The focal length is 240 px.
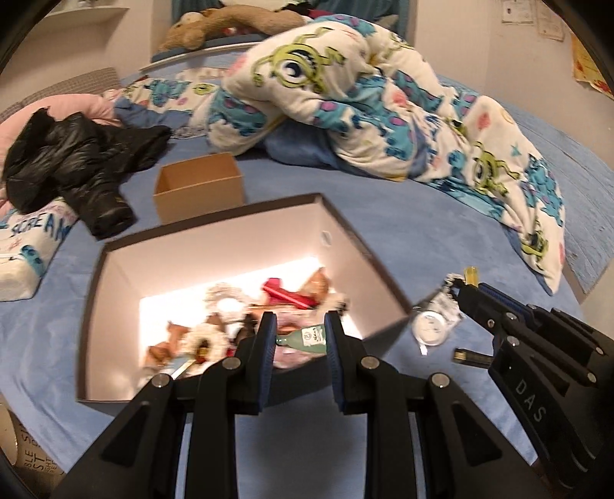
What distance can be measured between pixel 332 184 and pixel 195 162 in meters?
0.367

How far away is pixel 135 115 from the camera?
81.6 centimetres

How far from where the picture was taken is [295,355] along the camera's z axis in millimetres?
198

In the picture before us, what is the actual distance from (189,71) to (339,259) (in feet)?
4.538

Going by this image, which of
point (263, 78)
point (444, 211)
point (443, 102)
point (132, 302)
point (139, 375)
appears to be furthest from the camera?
point (443, 102)

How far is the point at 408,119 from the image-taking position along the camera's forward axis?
0.553 m

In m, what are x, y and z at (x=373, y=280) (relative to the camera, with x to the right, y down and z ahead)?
(0.075, 0.024, 0.235)

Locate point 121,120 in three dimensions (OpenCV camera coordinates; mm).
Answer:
(-914, -696, 784)

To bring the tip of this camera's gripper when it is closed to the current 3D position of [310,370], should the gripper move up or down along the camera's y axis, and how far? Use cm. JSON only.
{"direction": "down", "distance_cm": 5.1}

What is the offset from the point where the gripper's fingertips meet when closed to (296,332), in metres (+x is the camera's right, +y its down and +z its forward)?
(-0.002, 0.006, -0.009)

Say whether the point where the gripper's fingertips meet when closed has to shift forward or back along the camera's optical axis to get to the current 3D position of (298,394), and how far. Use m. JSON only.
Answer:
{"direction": "forward", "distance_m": 0.087}

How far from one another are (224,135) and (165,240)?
1.651ft

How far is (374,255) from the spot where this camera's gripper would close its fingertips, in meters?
0.130

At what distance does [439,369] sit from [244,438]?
0.254 m

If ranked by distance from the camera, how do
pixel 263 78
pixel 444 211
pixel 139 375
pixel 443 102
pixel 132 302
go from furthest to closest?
pixel 443 102, pixel 444 211, pixel 263 78, pixel 132 302, pixel 139 375

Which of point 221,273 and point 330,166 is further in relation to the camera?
point 330,166

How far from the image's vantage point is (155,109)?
0.888 meters

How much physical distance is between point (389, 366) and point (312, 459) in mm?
203

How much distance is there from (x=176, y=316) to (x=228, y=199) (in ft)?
0.911

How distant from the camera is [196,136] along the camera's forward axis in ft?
3.087

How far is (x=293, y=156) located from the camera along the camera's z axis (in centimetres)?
64.5

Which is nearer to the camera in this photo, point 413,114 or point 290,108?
point 290,108

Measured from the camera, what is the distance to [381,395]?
6.1cm

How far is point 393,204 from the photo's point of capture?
0.525 m

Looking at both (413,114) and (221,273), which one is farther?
(413,114)

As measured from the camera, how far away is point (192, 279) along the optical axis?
0.322 m

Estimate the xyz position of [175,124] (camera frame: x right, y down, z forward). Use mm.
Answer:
(-614, -645, 901)
